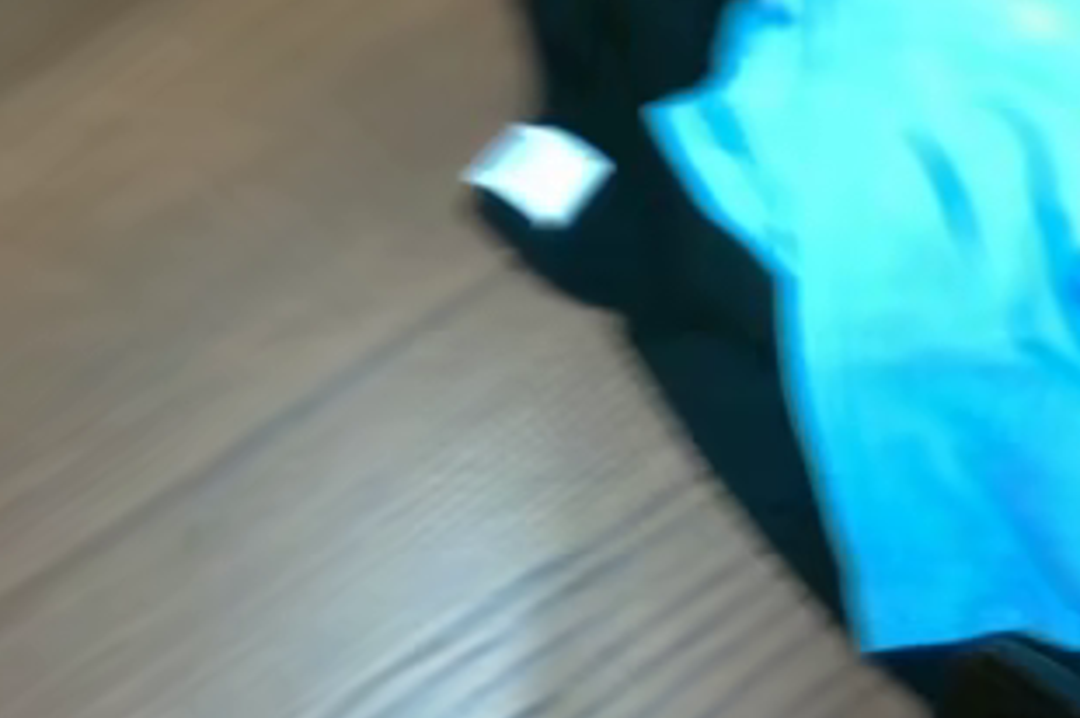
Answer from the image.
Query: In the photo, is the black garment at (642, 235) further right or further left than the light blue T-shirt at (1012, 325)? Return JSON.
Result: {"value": "left"}
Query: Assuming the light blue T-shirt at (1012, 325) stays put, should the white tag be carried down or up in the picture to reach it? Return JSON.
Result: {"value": "down"}
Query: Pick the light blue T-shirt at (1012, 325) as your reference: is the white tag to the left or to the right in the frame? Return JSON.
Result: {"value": "left"}
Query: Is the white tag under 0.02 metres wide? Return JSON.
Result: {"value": false}
